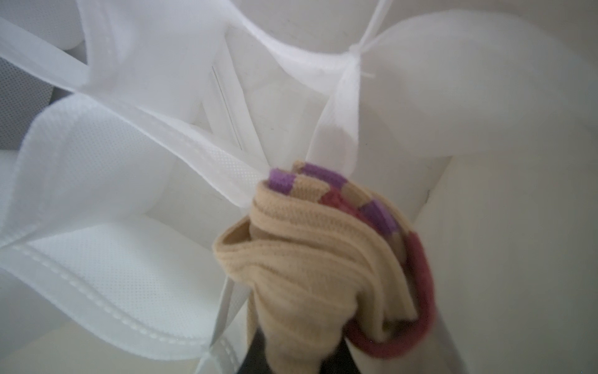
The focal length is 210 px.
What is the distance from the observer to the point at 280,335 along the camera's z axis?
0.057 m

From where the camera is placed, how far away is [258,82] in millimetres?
122

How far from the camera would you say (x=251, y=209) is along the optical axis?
0.070 metres

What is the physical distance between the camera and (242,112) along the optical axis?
0.126m

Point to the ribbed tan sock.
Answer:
(310, 265)

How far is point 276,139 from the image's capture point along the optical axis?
130 millimetres

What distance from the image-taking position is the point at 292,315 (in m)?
0.058

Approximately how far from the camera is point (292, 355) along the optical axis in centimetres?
5.6
